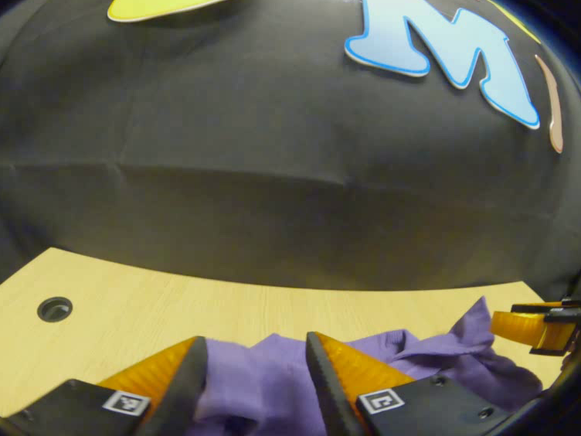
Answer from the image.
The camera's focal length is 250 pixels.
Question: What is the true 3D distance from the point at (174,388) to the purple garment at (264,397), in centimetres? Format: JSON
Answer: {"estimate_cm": 14.0}

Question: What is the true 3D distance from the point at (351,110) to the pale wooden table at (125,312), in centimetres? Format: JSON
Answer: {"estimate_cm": 39.9}

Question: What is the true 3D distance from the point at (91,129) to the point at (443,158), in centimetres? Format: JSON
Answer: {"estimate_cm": 51.8}

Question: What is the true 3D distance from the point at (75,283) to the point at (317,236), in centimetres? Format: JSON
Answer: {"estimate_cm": 36.3}

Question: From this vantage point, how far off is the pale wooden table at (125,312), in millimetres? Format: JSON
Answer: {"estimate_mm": 233}

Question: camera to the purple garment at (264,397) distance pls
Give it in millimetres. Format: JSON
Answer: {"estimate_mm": 162}

